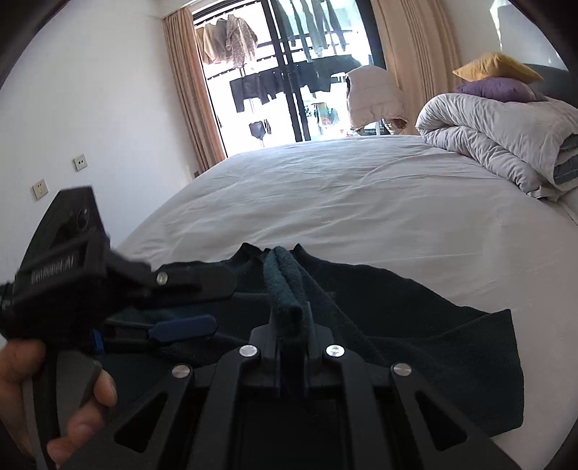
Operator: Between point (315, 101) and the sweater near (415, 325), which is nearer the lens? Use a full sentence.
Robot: In the comparison between the sweater near (415, 325) and point (315, 101), the closer to the camera is the sweater near (415, 325).
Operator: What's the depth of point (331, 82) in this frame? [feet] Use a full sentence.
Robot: From the look of it, point (331, 82) is 7.1 feet from the camera.
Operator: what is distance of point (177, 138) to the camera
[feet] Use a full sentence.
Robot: The camera depth at point (177, 138) is 5.1 feet.
